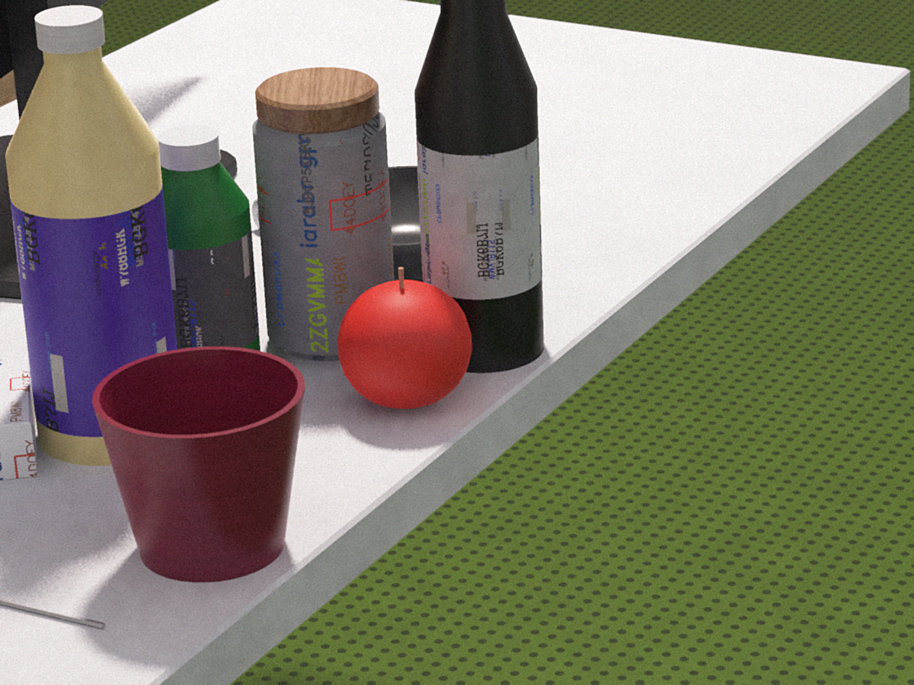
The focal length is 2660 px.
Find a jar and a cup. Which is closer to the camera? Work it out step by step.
Jar: pixel (320, 202), depth ≈ 129.7 cm
Cup: pixel (204, 479), depth ≈ 110.6 cm
Comparison: 110.6 < 129.7
Closer to the camera: cup
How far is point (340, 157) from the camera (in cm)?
128.9
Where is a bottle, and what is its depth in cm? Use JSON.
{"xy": [207, 243], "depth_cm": 129.0}
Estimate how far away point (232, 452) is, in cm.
110.2
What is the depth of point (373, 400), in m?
1.273
